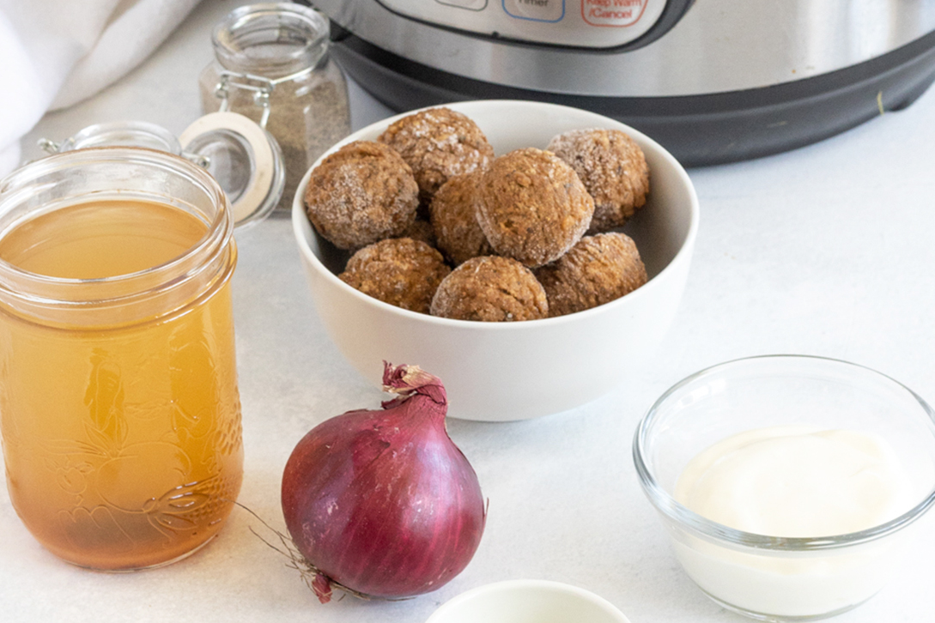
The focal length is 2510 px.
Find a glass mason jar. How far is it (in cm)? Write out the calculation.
Location: (113, 352)
Opposite edges: (92, 151), (132, 568)
Apparent size = sqrt((132 - 92)^2 + (568 - 151)^2) = 419 px
Actual size ≈ 13.5 cm
Depth = focal length * actual size / apparent size = 2510 * 13.5 / 419 = 80.9 cm
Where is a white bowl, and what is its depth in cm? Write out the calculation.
Location: (535, 344)
Opposite edges: (335, 344), (693, 242)
Apparent size = sqrt((693 - 335)^2 + (344 - 242)^2) = 372 px
Actual size ≈ 12.6 cm
Depth = focal length * actual size / apparent size = 2510 * 12.6 / 372 = 85.0 cm
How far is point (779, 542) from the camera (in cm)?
76.0
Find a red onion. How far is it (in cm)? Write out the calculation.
Location: (385, 495)
Opposite edges: (358, 591), (420, 369)
Apparent size = sqrt((420 - 358)^2 + (591 - 369)^2) = 230 px
Actual size ≈ 7.3 cm
Depth = focal length * actual size / apparent size = 2510 * 7.3 / 230 = 79.7 cm
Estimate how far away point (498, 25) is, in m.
0.933
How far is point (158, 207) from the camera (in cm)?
82.2
